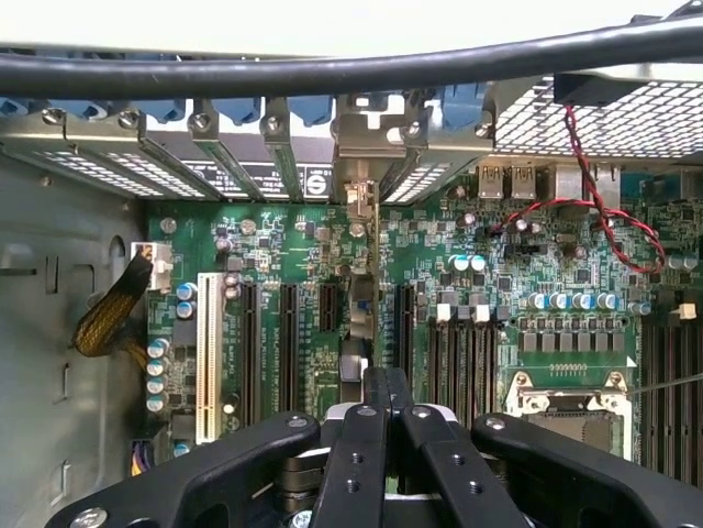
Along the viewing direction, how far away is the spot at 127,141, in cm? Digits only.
12.1
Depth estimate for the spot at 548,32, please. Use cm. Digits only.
8.5
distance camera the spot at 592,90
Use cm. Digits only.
10.2
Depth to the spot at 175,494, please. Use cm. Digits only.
7.8
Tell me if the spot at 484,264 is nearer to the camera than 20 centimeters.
No.
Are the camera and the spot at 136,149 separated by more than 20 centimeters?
No.
